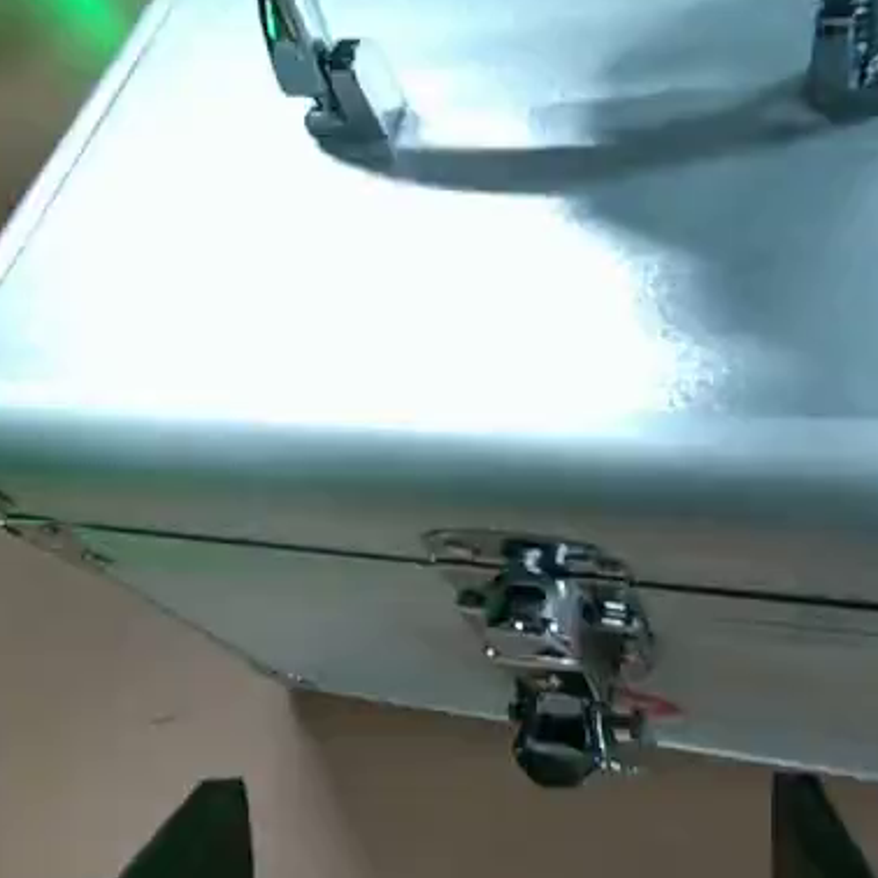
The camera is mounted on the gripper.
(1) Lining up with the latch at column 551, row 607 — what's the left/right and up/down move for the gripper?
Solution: right 0.6 centimeters and up 3.5 centimeters
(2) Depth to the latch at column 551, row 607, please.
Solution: about 14.0 centimeters
